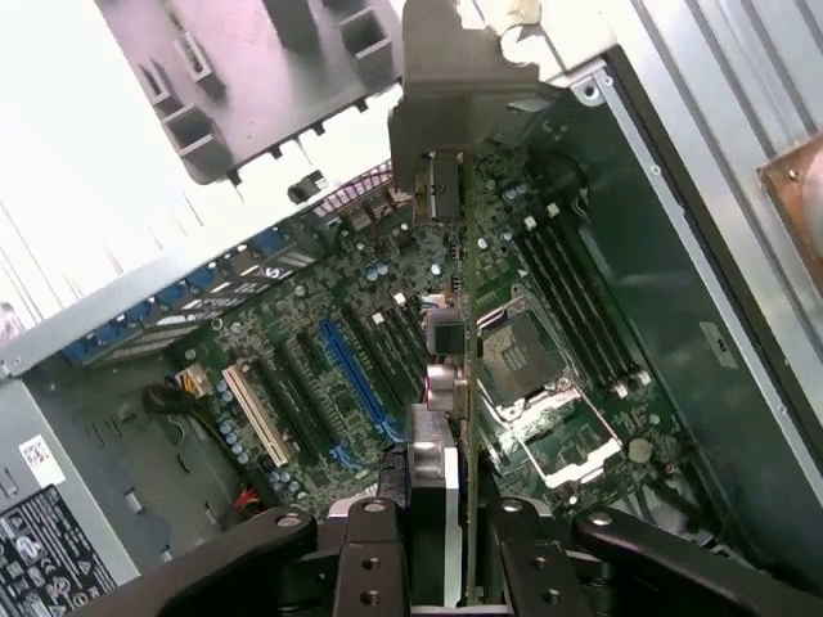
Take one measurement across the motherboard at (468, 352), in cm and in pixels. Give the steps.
Real size ≈ 32.3 cm
Opposite edges: (226, 442), (613, 299)
Size in the image = √((613 - 226)² + (442 - 299)²) = 413 px
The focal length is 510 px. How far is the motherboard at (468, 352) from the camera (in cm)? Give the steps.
Depth = focal length × real size / size in the image = 510 × 32.3 / 413 = 39.9 cm
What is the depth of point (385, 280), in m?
0.397
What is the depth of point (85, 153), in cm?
41.0
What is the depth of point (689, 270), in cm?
25.9
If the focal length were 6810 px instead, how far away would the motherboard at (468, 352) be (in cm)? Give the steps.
Depth = focal length × real size / size in the image = 6810 × 32.3 / 413 = 532.6 cm
